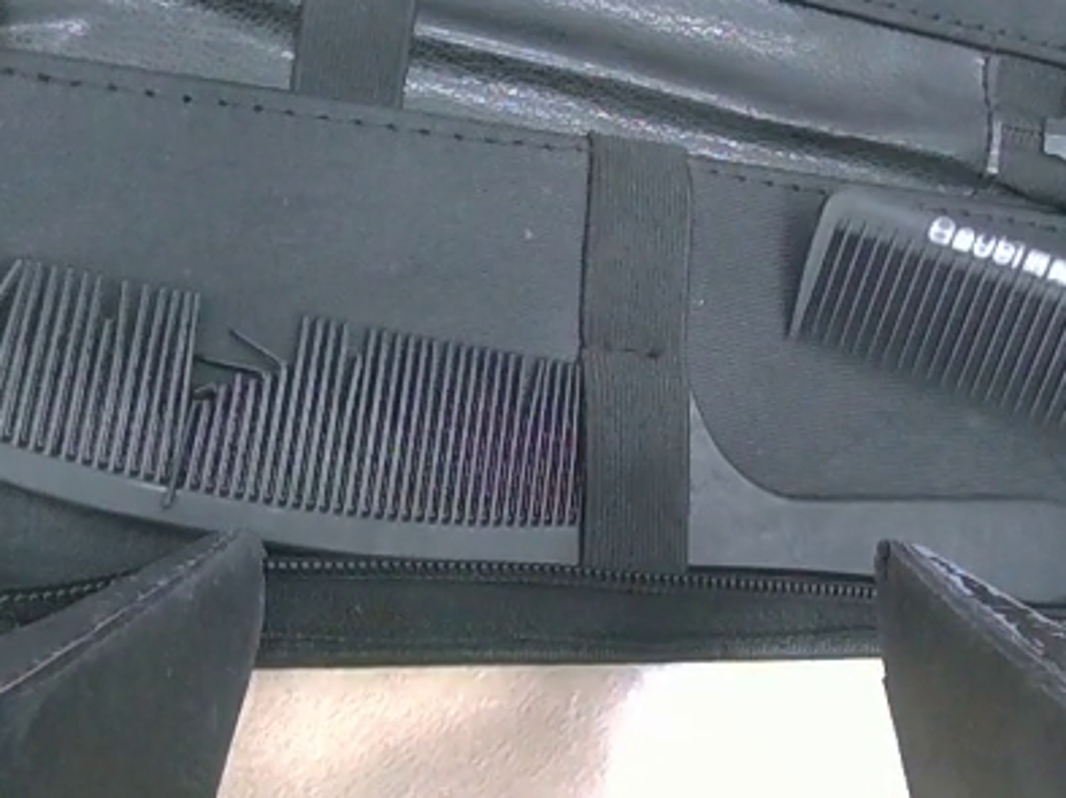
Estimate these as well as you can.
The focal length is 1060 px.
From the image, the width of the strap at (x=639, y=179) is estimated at 0.017m.
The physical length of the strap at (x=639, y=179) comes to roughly 0.074m.
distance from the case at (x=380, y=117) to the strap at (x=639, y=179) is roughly 0.046m
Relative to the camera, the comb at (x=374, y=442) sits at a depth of 0.164m.
